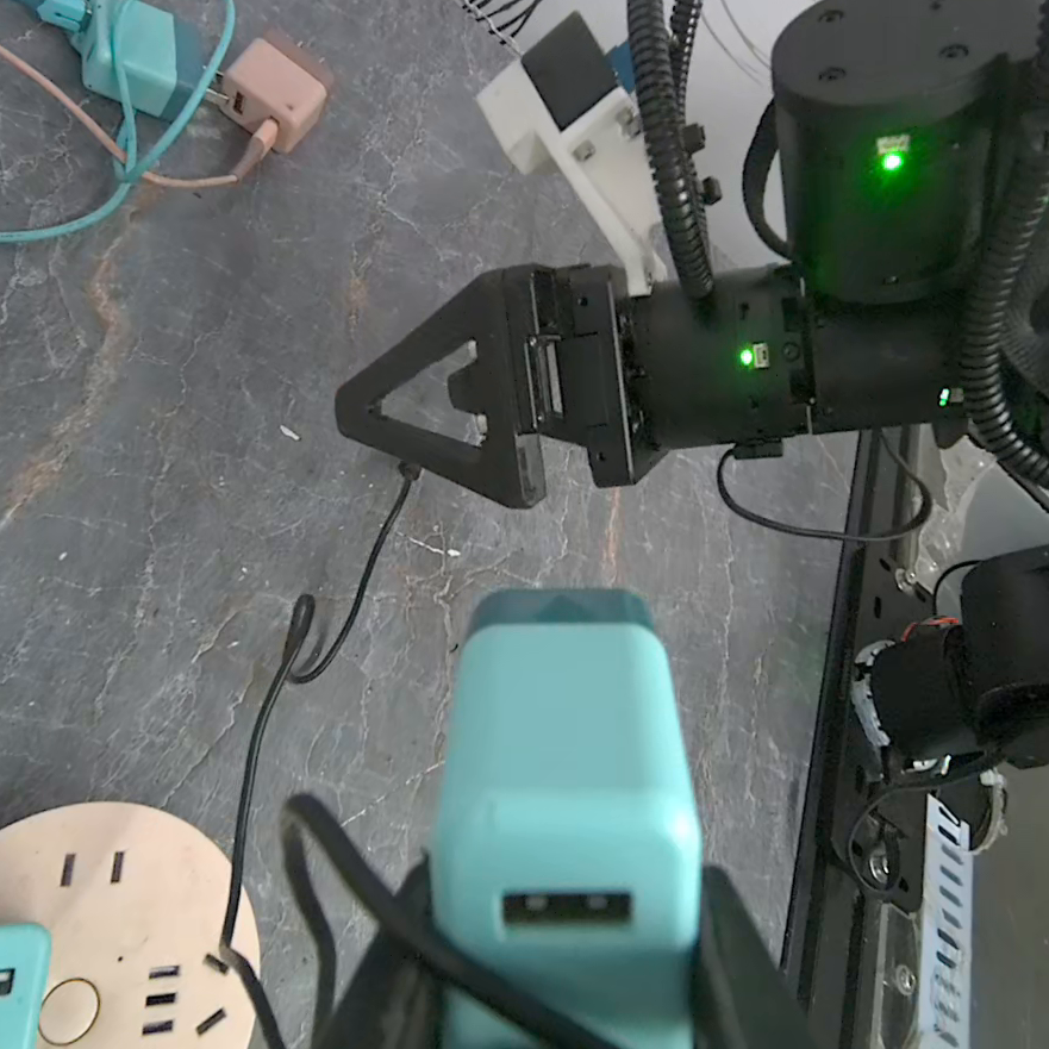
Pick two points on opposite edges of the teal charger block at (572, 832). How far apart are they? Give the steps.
Real size ~ 2.5 cm
Opposite edges: (435, 826), (701, 838)
Size in the image = sqrt((701 - 435)**2 + (838 - 826)**2) = 266 px
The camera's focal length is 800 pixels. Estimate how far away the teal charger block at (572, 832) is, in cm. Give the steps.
Distance from the camera = focal length * real size / size in the image = 800 * 2.5 / 266 = 7.5 cm
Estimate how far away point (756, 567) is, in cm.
48.2
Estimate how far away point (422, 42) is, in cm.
51.4
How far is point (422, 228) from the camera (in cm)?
44.8
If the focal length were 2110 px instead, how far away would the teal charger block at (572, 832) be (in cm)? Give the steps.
Distance from the camera = focal length * real size / size in the image = 2110 * 2.5 / 266 = 19.8 cm
